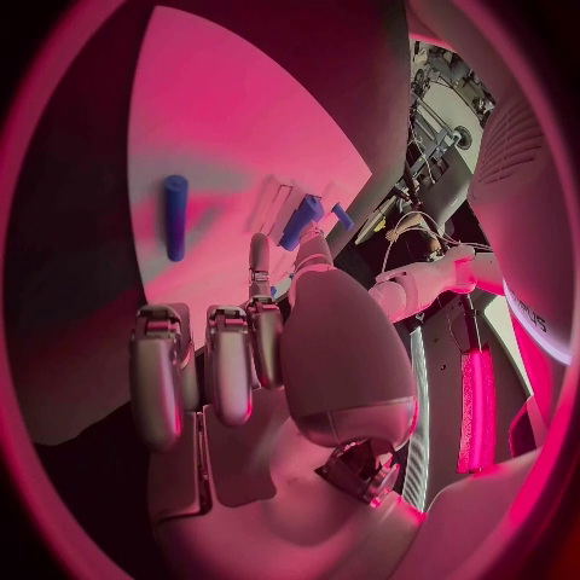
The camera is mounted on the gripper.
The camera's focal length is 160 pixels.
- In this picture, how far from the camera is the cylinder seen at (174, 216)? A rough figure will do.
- Approx. 8 cm
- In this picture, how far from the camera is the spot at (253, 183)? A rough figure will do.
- Approx. 12 cm
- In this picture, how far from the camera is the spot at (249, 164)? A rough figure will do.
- Approx. 11 cm
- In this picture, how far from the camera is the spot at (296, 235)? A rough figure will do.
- Approx. 18 cm
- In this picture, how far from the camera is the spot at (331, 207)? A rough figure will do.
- Approx. 26 cm
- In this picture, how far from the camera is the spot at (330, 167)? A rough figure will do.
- Approx. 18 cm
